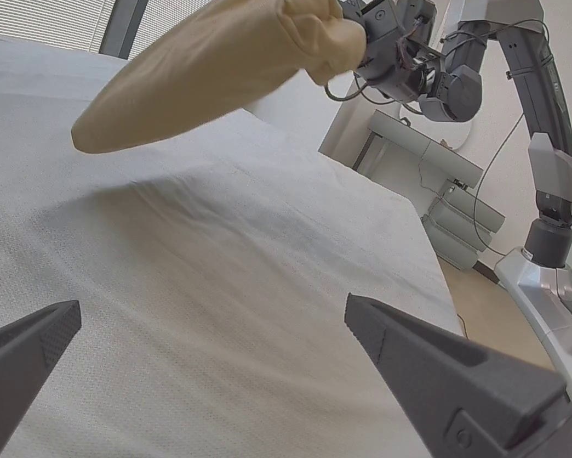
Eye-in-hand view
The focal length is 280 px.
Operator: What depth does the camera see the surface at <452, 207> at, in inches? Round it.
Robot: Approx. 90 inches.
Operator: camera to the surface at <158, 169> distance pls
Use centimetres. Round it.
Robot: Approx. 35 centimetres.
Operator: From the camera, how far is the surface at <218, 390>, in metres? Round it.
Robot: Approx. 0.17 metres.
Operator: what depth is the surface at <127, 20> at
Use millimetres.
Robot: Approx. 950 millimetres.
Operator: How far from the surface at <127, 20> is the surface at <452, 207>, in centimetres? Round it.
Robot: Approx. 262 centimetres.
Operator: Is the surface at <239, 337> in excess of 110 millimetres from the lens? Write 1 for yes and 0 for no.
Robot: 1
